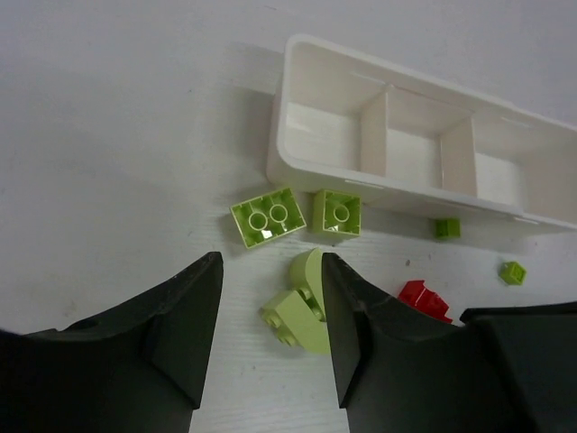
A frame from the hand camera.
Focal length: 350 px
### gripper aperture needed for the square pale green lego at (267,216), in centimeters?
3.1cm

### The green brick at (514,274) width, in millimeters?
25mm

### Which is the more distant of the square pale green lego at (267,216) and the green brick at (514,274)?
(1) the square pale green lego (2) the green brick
2

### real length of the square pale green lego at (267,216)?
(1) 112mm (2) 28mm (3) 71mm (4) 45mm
4

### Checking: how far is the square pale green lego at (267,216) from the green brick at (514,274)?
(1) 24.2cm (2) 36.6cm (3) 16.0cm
1

